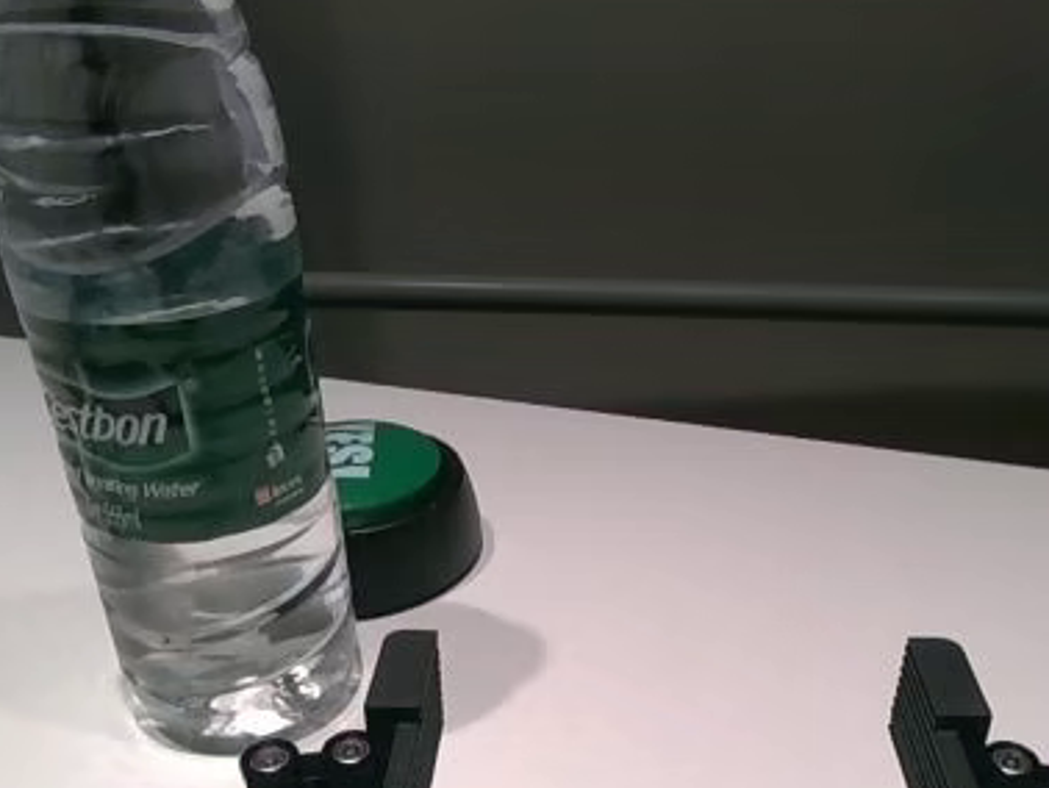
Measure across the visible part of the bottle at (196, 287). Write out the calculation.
Real span ≈ 5.8 cm
Edge pixels: (22, 318), (301, 270)
Apparent span = sqrt((301 - 22)^2 + (318 - 270)^2) = 283 px
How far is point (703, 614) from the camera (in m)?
0.340
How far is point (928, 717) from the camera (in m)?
0.158
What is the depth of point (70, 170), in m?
0.203
